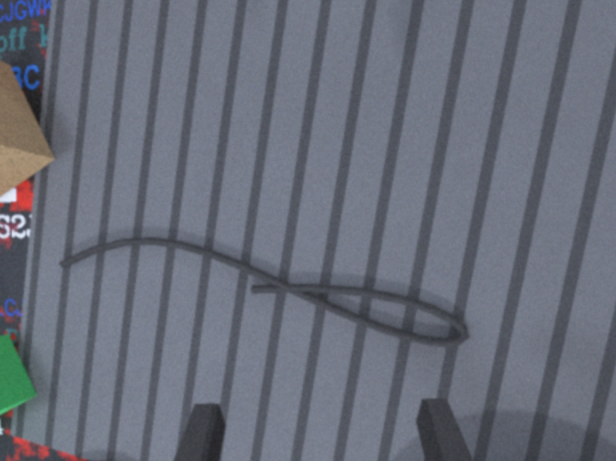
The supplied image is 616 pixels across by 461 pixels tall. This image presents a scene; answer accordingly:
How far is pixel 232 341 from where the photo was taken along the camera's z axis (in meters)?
0.231

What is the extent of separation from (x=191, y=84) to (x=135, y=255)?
0.116 meters

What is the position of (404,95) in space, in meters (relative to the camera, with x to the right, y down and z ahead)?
(0.055, -0.075, 0.215)

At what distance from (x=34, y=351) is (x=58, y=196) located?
0.373ft

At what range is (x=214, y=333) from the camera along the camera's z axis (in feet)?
0.767

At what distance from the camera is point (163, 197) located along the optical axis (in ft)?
0.804

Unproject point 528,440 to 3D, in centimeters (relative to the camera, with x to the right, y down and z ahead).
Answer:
(12.2, 11.6, 19.2)

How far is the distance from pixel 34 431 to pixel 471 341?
1.022 ft

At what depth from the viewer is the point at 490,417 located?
0.196 metres

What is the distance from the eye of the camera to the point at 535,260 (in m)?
0.196

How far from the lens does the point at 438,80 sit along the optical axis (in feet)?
0.696

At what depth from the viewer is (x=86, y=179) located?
25.8 cm

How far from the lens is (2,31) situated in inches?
10.94

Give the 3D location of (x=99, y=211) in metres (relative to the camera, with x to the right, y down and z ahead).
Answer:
(-0.142, -0.012, 0.255)

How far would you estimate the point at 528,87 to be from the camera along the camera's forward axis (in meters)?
0.202
